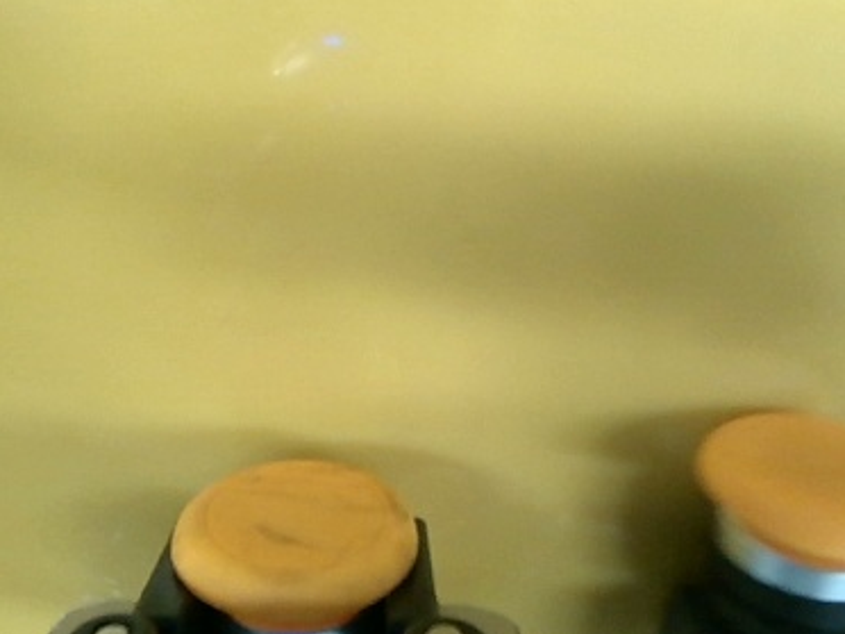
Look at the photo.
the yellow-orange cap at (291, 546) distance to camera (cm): 13.5
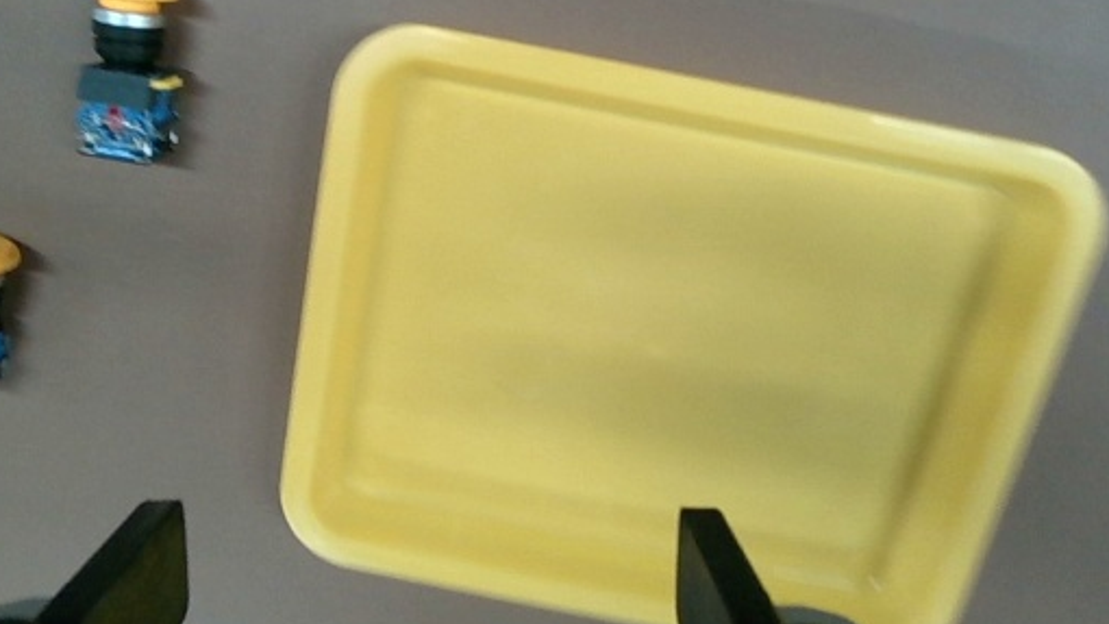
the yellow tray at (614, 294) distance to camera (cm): 40.4
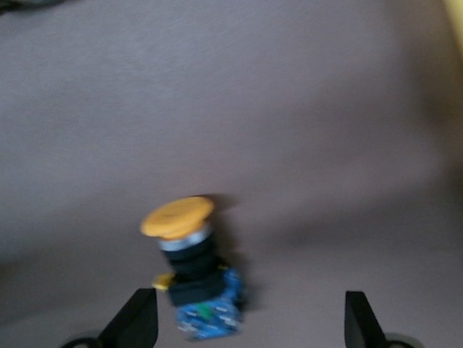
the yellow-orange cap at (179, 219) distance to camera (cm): 20.2
